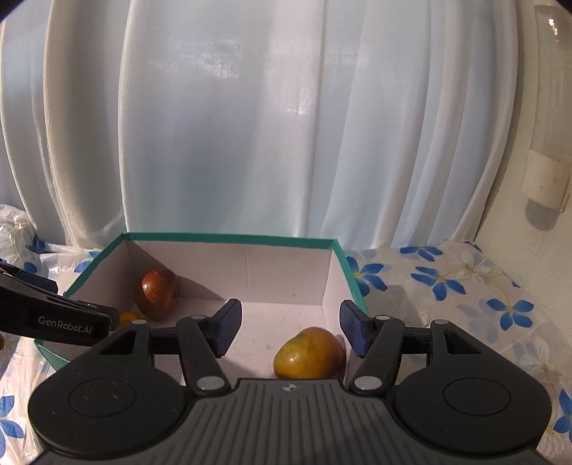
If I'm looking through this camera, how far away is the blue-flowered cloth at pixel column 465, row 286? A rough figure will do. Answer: 0.40 m
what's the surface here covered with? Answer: It's covered with a pale cloth printed with blue flowers.
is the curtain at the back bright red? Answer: No, it's whitish-grey.
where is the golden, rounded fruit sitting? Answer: It's inside the open box, toward the right side.
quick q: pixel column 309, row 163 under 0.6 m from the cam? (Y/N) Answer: Y
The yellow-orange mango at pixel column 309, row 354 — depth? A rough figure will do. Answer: 0.22 m
